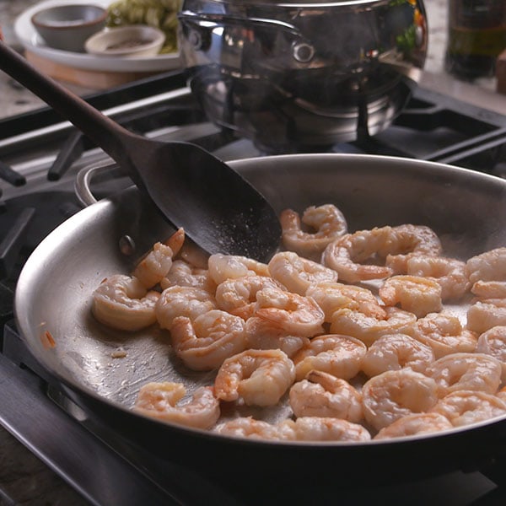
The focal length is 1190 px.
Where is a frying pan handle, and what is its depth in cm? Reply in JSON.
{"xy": [87, 181], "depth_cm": 90.7}
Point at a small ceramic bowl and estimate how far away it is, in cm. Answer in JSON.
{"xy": [126, 41], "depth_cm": 135.6}
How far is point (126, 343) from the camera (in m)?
0.858
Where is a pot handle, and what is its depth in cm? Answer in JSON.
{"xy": [237, 21], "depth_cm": 99.0}
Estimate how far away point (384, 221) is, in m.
0.981
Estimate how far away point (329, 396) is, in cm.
74.6
